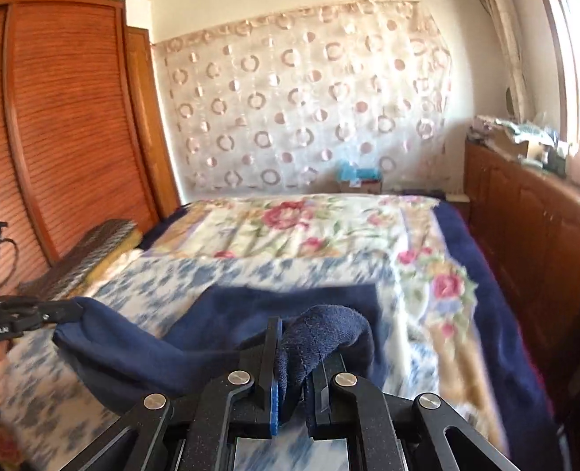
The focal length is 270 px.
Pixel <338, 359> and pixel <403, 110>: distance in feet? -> 6.7 feet
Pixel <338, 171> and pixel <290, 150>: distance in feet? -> 1.3 feet
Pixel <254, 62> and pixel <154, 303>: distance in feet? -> 6.5 feet
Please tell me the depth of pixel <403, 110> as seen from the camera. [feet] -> 5.6 feet
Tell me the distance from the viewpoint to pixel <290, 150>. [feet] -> 6.8 feet
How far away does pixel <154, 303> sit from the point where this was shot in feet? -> 1.3 feet
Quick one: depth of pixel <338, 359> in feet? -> 0.3 feet
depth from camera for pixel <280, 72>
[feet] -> 5.9 feet
